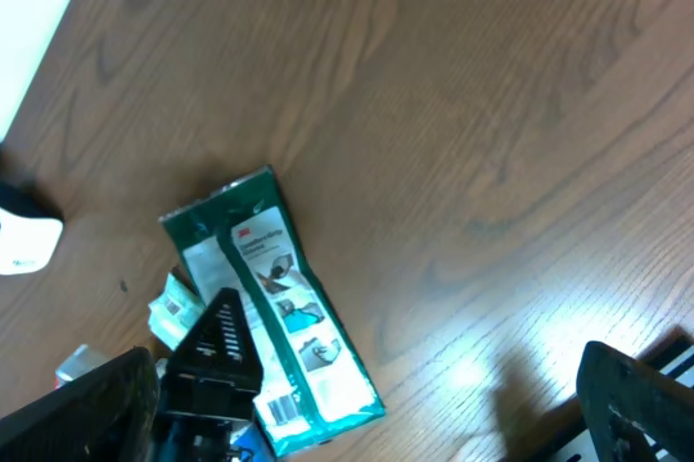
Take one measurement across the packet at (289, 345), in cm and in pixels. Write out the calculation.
True size ≈ 30.7 cm
Endpoints: (214, 193), (334, 436)
Size in pixels = √((334 − 214)² + (436 − 193)²) = 271 px
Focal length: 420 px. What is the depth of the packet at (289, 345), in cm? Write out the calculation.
Depth = focal length × true size / size in pixels = 420 × 30.7 / 271 = 47.6 cm
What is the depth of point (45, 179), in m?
0.547
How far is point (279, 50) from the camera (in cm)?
43.4
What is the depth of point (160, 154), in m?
0.492
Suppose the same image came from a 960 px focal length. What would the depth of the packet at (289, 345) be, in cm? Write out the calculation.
Depth = focal length × true size / size in pixels = 960 × 30.7 / 271 = 108.8 cm
